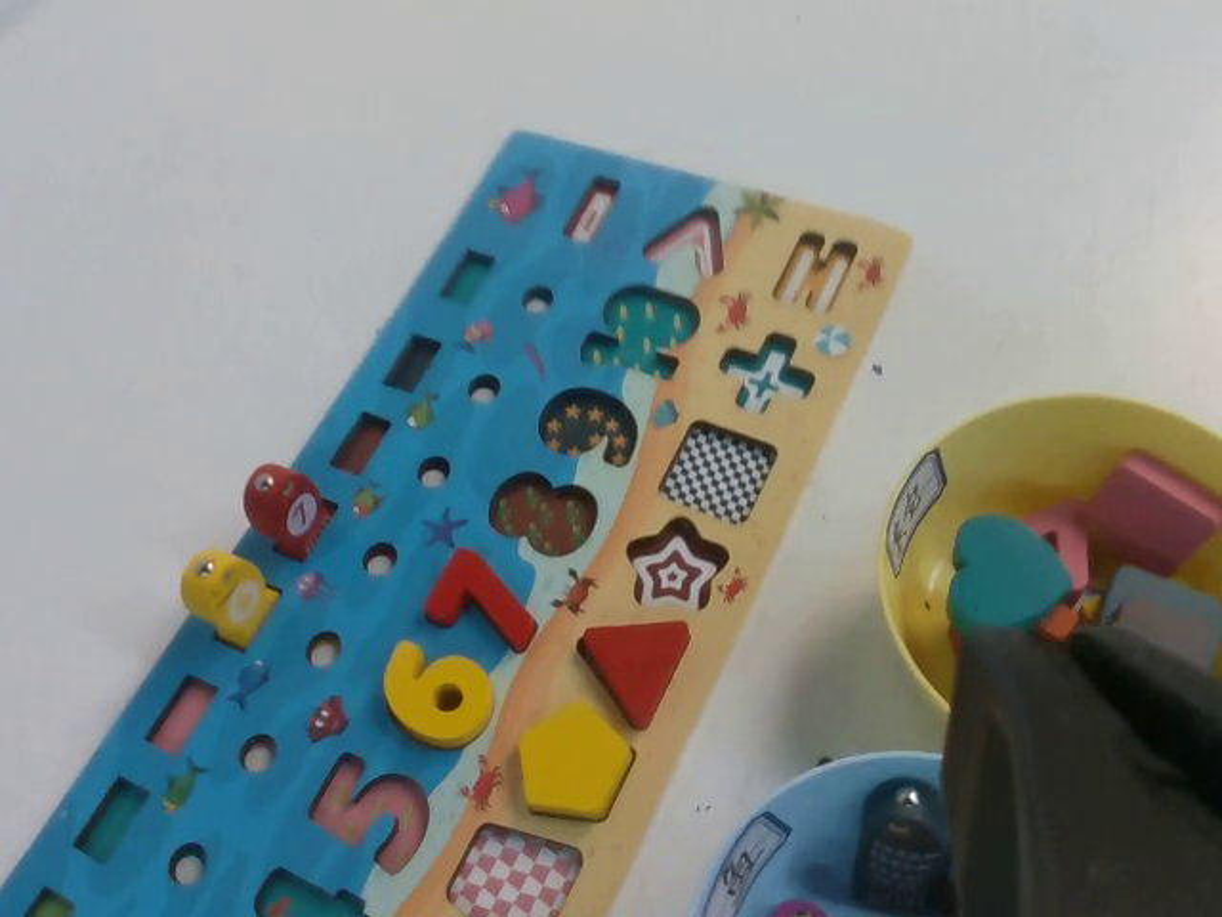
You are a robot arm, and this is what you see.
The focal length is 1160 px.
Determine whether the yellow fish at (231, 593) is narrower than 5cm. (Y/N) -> Y
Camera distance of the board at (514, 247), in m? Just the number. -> 0.48
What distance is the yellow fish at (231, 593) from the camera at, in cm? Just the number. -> 38
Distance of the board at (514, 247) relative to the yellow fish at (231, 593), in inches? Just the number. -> 7
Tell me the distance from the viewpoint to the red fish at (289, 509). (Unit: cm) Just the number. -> 40
